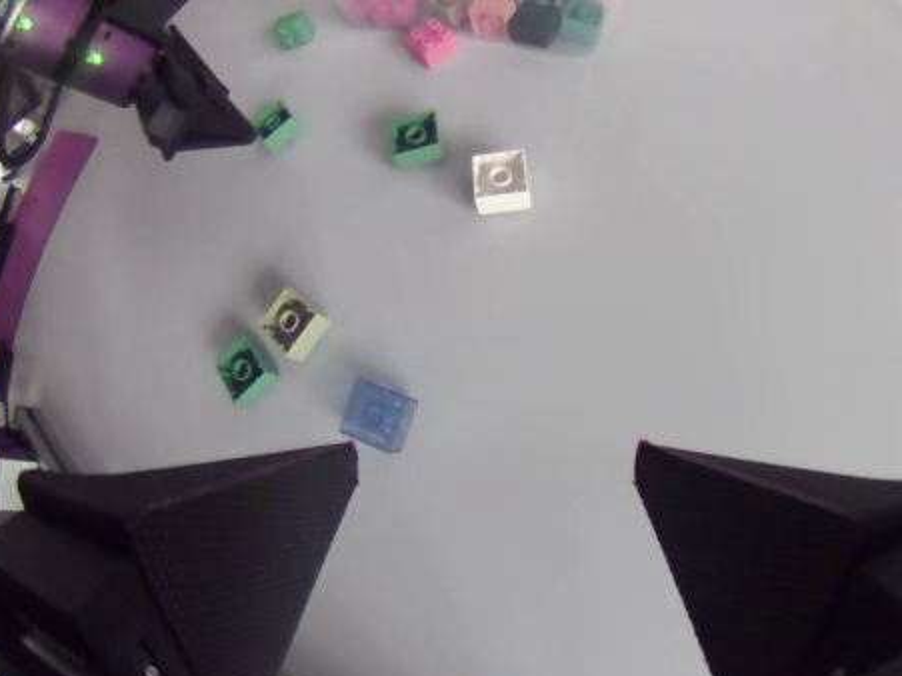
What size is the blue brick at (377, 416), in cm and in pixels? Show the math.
Actual size ≈ 3.2 cm
Edges: (368, 444), (387, 387)
Apparent size = sqrt((387 - 368)^2 + (444 - 387)^2) = 60 px
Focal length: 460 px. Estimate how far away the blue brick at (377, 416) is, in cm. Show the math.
Distance from the camera = focal length * actual size / apparent size = 460 * 3.2 / 60 = 24.5 cm
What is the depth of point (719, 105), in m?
0.27
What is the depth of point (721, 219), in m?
0.26
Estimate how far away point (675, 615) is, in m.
0.21
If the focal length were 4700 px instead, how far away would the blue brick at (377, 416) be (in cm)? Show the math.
Distance from the camera = focal length * actual size / apparent size = 4700 * 3.2 / 60 = 250.7 cm
